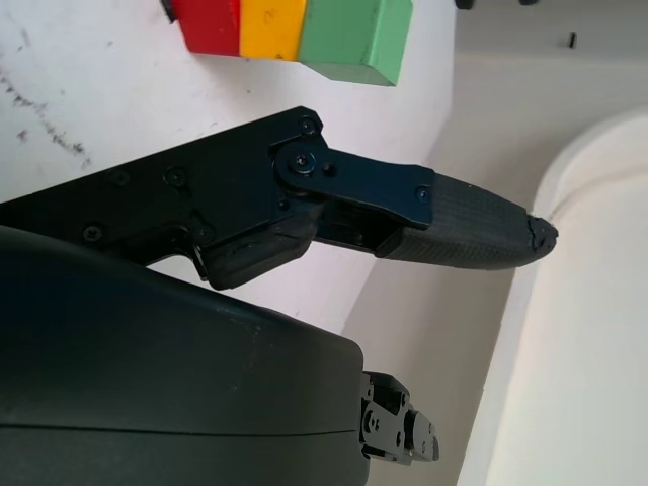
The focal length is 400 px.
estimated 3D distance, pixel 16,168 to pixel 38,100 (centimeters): 3.9
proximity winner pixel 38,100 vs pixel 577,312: pixel 38,100
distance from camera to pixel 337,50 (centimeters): 21.8
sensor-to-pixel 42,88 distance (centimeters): 21.2
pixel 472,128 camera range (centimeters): 94.7
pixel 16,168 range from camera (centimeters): 21.4
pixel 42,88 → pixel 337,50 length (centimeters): 16.1
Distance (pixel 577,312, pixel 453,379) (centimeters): 21.0
